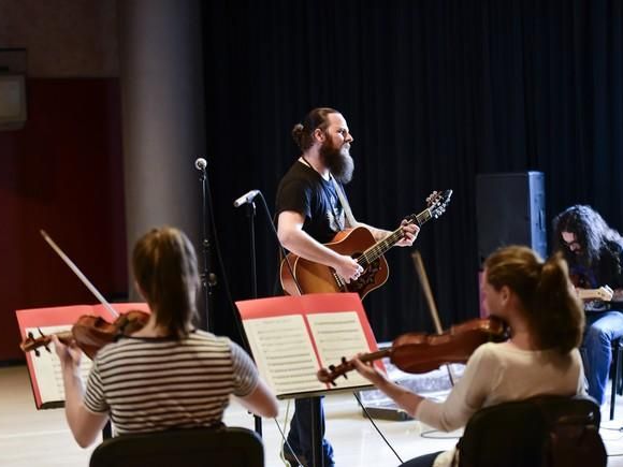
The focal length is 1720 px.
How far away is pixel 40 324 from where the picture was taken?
571 centimetres

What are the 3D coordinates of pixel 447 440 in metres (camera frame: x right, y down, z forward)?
(0.69, 1.06, 8.80)

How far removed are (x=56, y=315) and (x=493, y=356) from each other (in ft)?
6.24

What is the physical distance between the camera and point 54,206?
562 inches

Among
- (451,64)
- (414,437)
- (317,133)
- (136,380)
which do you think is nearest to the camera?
(136,380)

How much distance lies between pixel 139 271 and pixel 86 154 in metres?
10.3

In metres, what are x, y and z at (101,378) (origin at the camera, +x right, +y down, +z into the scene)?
(-0.51, 0.35, 4.17)

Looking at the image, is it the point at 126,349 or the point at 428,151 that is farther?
the point at 428,151

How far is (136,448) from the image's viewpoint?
13.1 feet

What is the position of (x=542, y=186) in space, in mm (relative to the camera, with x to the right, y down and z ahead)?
(1575, -322, 11715)

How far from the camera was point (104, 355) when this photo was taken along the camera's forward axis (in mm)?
4179

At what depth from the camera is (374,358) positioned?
4745 mm

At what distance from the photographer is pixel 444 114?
506 inches

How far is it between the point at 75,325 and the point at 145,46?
8195 millimetres

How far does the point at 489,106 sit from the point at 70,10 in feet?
12.7

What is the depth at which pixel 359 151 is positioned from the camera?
520 inches

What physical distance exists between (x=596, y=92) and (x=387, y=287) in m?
2.38

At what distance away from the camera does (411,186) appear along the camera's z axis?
1307 cm

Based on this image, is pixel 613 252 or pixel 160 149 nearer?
pixel 613 252

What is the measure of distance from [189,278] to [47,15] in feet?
33.8

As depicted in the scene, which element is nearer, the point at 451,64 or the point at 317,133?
the point at 317,133

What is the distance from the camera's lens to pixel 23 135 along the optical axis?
14069 millimetres

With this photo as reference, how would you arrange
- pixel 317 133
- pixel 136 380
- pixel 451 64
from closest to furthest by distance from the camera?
pixel 136 380 → pixel 317 133 → pixel 451 64
